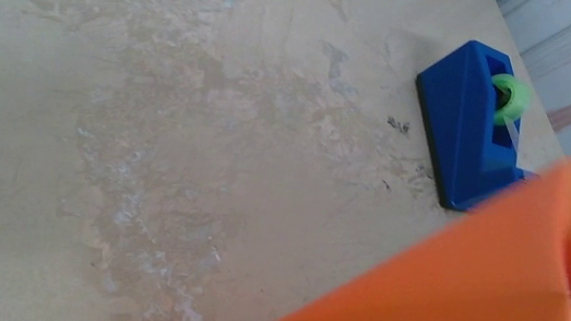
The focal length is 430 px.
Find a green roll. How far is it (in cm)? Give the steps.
Position in the image: (516, 92)
Edges: (510, 76), (513, 120)
Size in the image = sqrt((513 - 510)**2 + (120 - 76)**2) = 44 px
Physical size ~ 4.1 cm
Depth = focal length * physical size / size in the image = 430 * 4.1 / 44 = 40.1 cm
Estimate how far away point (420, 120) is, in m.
0.431
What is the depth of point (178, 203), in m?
0.274
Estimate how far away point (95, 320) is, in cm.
22.9
